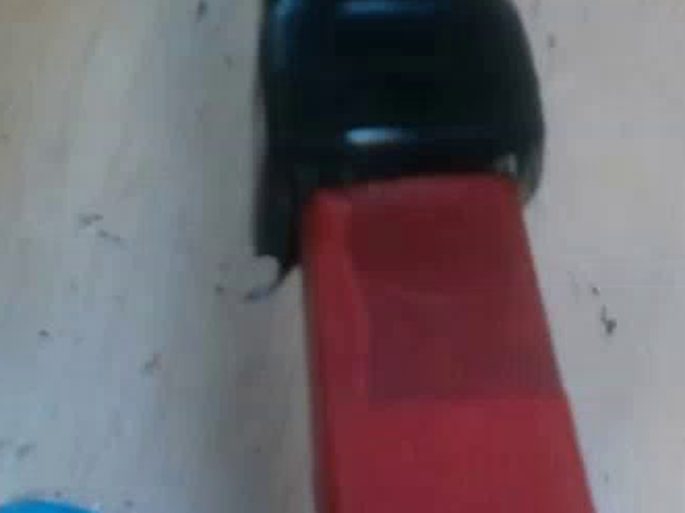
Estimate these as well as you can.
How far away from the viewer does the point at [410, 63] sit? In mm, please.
around 115mm

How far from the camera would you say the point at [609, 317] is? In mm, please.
around 242mm

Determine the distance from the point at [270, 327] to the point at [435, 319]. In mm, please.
around 133mm

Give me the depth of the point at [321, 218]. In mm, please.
around 112mm

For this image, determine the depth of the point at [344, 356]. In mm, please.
around 105mm

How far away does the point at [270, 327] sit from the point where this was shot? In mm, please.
around 238mm

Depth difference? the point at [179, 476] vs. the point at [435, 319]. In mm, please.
around 121mm

